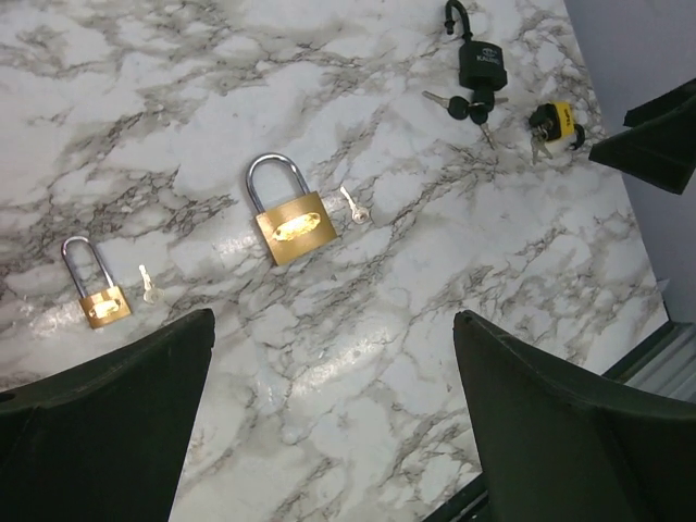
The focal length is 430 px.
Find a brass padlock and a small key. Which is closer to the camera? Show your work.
Brass padlock: pixel (296, 227), depth: about 39.6 cm
Small key: pixel (458, 106), depth: about 50.2 cm
Depths: 39.6 < 50.2
Answer: brass padlock
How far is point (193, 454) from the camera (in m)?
0.359
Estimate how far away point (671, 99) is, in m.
0.392
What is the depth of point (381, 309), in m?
0.445
